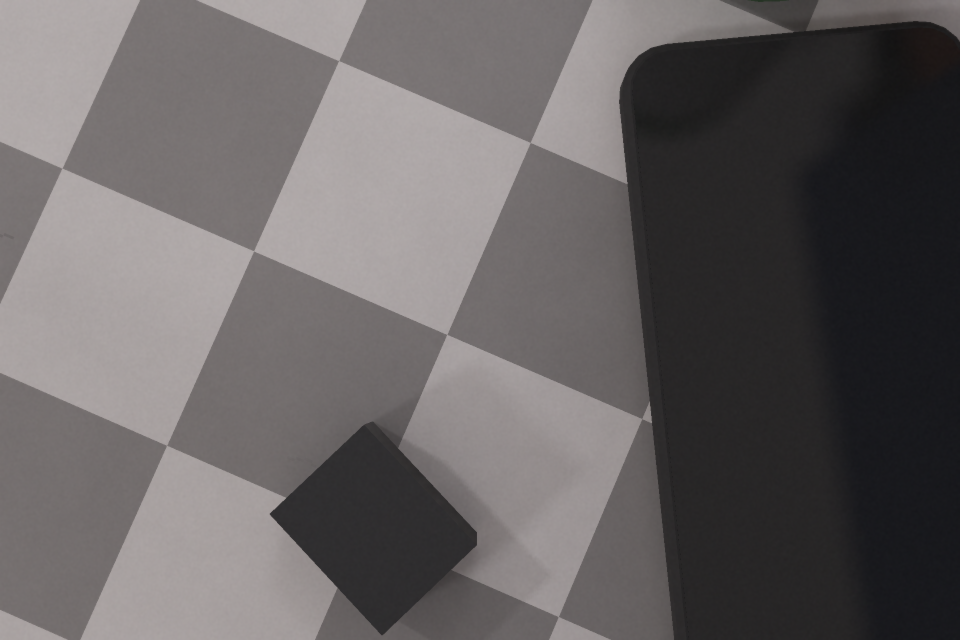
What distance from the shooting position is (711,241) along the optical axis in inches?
8.76

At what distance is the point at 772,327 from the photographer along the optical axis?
0.22m

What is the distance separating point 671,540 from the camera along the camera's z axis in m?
0.22

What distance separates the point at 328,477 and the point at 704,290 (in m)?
0.09

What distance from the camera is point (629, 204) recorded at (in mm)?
231

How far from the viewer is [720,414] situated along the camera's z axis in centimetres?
22.1

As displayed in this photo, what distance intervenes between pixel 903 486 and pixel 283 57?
0.16m

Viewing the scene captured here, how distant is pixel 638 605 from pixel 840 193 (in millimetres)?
97

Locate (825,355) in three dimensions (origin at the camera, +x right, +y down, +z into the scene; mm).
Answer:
(72, 7, 221)

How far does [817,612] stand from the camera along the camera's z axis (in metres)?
0.22

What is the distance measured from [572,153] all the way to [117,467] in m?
0.12

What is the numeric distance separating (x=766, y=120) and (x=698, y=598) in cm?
10.1

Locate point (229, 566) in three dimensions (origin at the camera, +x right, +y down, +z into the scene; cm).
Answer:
(-5.4, 5.3, 22.7)

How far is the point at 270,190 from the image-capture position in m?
0.23

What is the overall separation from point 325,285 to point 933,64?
0.453ft

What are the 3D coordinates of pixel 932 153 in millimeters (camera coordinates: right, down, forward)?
(96, -35, 224)

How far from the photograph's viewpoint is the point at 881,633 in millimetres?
218

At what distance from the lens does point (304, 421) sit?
228 millimetres
